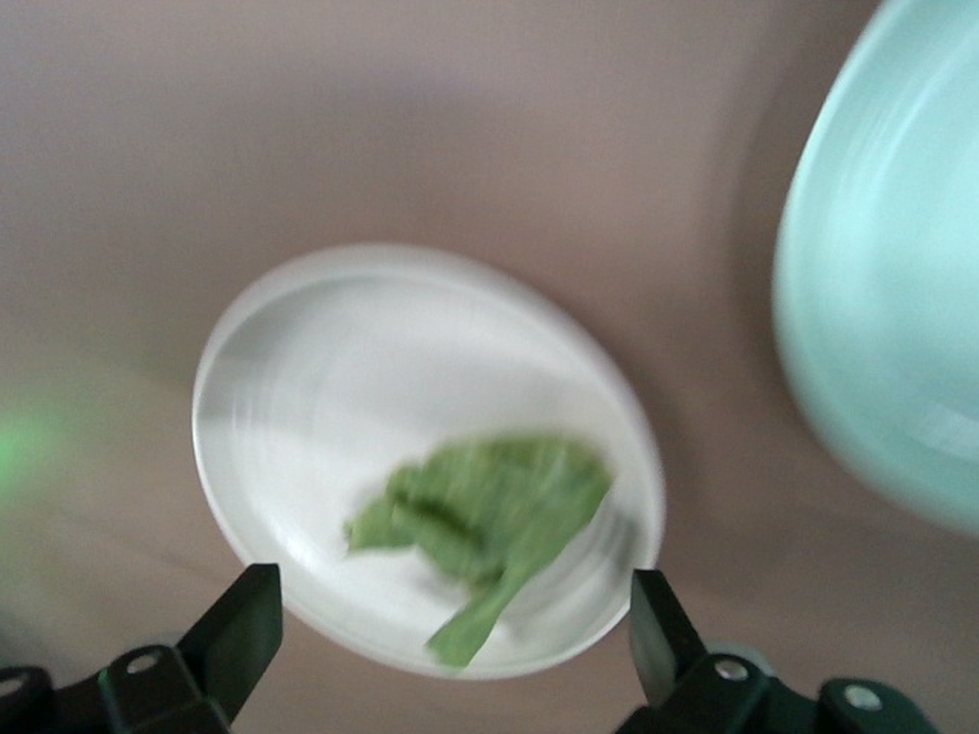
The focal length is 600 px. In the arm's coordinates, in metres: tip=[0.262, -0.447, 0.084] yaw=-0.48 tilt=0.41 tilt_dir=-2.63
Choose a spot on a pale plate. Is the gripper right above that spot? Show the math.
Pale plate: pixel (364, 355)
Going straight down, the gripper lands at: (511, 454)
Offset right in the picture ≈ -0.061 m
Offset up in the picture ≈ 0.035 m
Picture right, in the arm's axes = (cos(yaw), sin(yaw)) = (cos(-0.48), sin(-0.48)) = (0.887, -0.462)
Picture up, in the arm's axes = (-sin(yaw), cos(yaw)) = (0.462, 0.887)
Move = offset right × picture right + offset up × picture up = -0.061 × (0.887, -0.462) + 0.035 × (0.462, 0.887) = (-0.038, 0.059) m
Target = tip + move = (0.262, -0.447) + (-0.038, 0.059) = (0.224, -0.388) m
Distance to move = √((-0.038)² + 0.059²) = 0.070 m
Lined up (within 0.02 m)? 0.070 ≥ 0.02, so no
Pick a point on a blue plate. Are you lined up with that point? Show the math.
Blue plate: pixel (878, 237)
Going straight down, the gripper lands at: (511, 454)
Offset right in the picture ≈ 0.108 m
Offset up in the picture ≈ 0.089 m
Picture right, in the arm's axes = (cos(yaw), sin(yaw)) = (cos(-0.48), sin(-0.48)) = (0.887, -0.462)
Picture up, in the arm's axes = (-sin(yaw), cos(yaw)) = (0.462, 0.887)
Move = offset right × picture right + offset up × picture up = 0.108 × (0.887, -0.462) + 0.089 × (0.462, 0.887) = (0.137, 0.029) m
Target = tip + move = (0.262, -0.447) + (0.137, 0.029) = (0.399, -0.418) m
Distance to move = √(0.137² + 0.029²) = 0.140 m
Lined up (within 0.02 m)? 0.140 ≥ 0.02, so no
